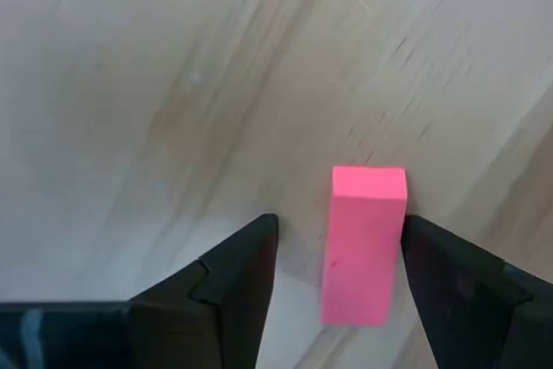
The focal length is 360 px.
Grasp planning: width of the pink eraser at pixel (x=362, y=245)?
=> 0.021 m
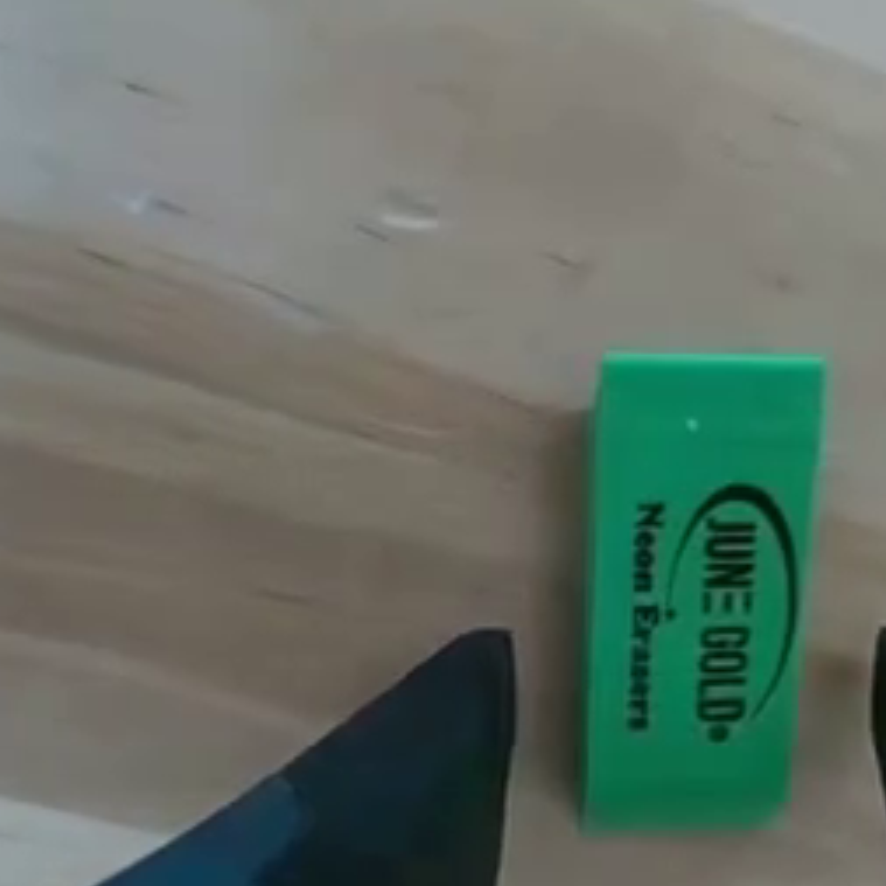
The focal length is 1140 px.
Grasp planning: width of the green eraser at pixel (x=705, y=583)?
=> 0.019 m
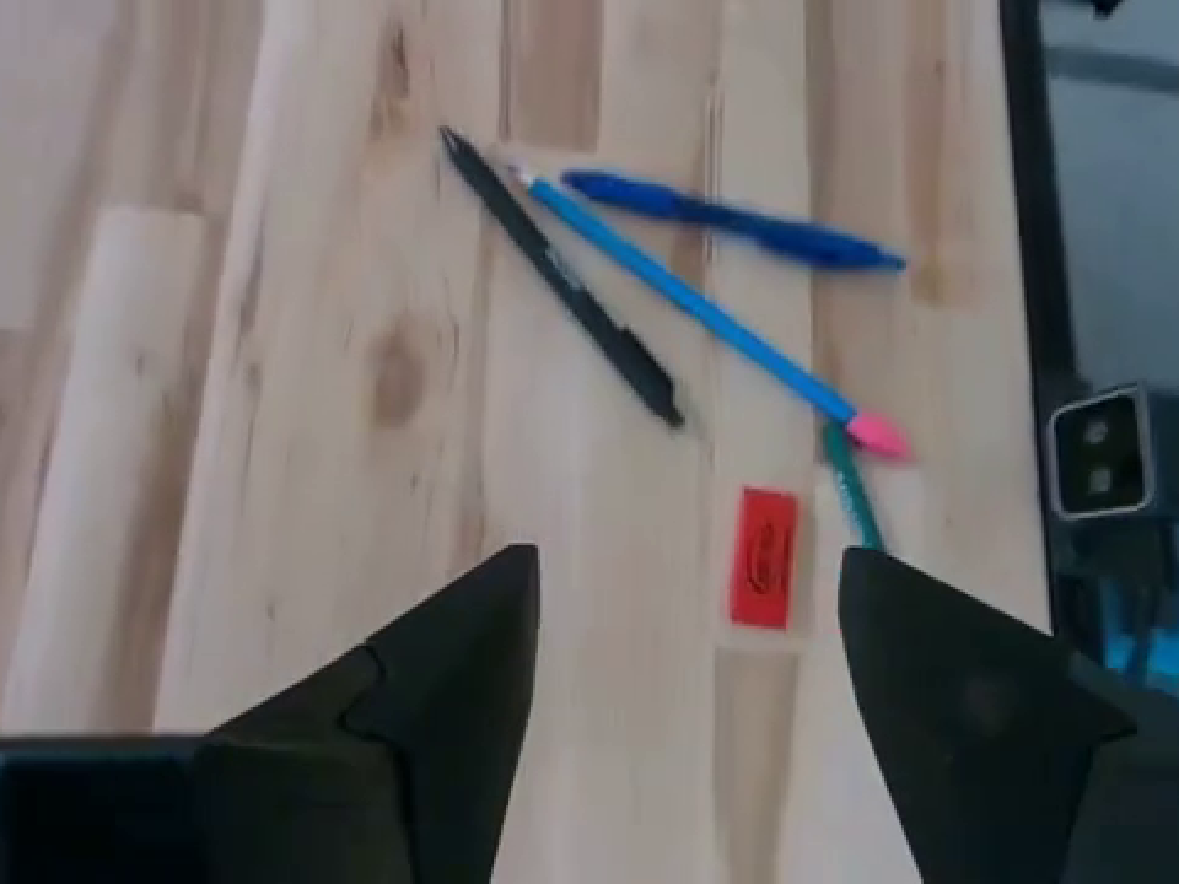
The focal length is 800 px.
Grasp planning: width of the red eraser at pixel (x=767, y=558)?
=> 0.022 m
